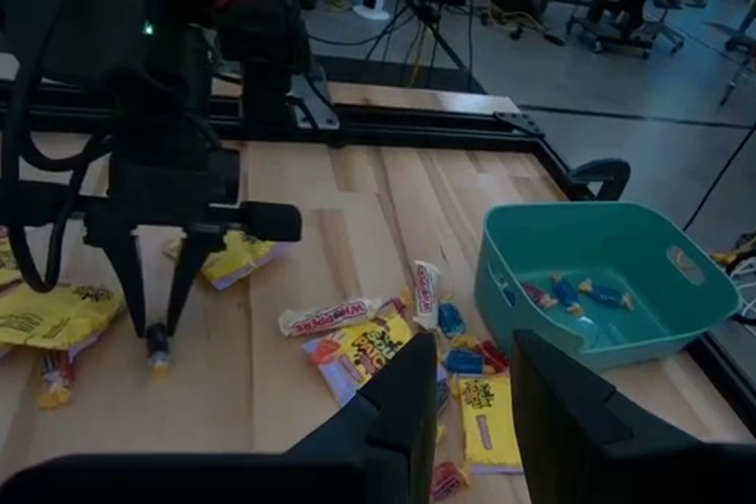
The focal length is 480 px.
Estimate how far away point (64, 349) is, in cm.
30.2
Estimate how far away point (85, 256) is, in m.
0.389
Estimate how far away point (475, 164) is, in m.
0.628
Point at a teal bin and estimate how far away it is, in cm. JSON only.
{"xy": [610, 243], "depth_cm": 49.3}
